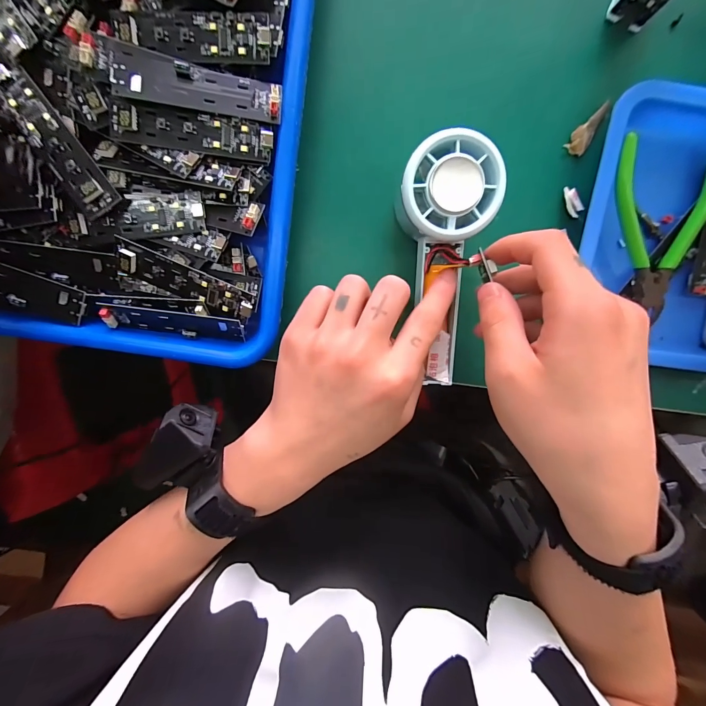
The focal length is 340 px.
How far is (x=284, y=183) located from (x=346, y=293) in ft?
0.281

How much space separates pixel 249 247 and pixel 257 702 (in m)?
0.272

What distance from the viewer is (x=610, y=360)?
0.480 ft

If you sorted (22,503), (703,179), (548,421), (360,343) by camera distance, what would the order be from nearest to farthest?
1. (548,421)
2. (360,343)
3. (703,179)
4. (22,503)

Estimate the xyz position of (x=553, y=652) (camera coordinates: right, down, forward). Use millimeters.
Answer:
(125, 186, 213)

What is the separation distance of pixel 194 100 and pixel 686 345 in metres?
0.379

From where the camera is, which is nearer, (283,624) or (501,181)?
(501,181)

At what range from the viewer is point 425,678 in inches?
8.48

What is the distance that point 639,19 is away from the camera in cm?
22.5

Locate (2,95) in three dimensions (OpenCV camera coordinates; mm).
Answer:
(-204, -150, 200)

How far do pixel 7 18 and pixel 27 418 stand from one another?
49.0 centimetres

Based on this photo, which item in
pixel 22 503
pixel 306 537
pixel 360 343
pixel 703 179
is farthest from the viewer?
pixel 22 503

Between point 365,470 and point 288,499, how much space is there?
0.494 ft

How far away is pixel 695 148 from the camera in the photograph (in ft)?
0.760

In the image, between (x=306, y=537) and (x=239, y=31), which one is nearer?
(x=239, y=31)

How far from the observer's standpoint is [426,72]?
0.822 feet

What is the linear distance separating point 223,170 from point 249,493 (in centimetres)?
20.2

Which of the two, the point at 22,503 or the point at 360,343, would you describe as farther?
the point at 22,503

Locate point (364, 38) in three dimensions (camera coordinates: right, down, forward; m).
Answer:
(0.008, -0.224, 0.244)

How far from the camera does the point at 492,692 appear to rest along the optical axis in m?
0.205

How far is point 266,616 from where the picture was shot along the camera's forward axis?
0.806 ft

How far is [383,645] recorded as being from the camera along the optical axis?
23.2cm

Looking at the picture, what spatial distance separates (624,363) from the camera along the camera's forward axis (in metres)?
0.147
